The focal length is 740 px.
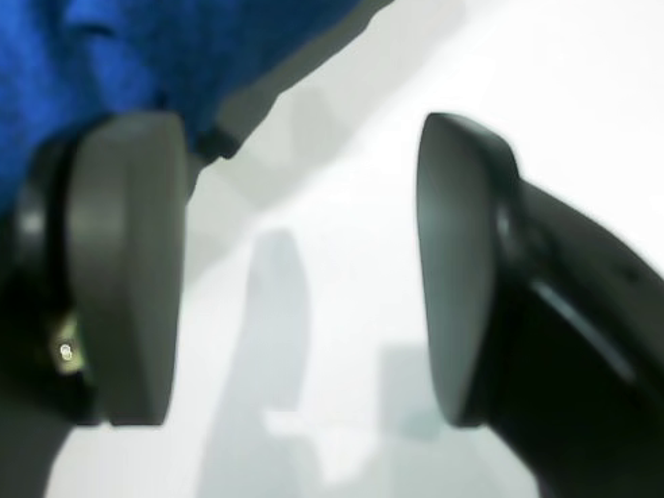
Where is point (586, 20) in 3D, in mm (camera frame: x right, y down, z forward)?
(55, -49, 155)

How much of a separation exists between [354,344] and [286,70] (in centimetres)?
7.0

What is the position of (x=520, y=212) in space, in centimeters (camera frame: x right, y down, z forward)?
(2.1, -0.4, 8.2)

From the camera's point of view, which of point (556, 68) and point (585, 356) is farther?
point (556, 68)

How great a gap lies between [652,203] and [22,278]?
120 millimetres

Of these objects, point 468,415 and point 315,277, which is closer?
point 468,415

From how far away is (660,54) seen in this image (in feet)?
0.490

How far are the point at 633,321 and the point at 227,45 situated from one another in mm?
122

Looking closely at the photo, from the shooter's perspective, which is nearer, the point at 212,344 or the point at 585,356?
the point at 585,356

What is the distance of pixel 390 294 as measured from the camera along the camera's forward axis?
6.72 inches

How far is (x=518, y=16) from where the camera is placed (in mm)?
161

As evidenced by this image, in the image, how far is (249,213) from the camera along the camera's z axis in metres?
0.186

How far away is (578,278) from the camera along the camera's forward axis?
75 millimetres

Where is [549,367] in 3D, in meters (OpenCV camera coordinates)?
(0.023, 0.012, 0.078)

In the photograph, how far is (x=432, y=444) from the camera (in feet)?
0.542

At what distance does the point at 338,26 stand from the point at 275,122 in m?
0.028

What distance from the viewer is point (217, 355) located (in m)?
0.187

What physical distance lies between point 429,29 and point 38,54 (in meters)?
0.086

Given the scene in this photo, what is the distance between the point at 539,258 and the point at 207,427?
0.129m

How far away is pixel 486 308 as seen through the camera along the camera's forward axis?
0.270 feet

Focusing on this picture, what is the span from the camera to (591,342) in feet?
0.231
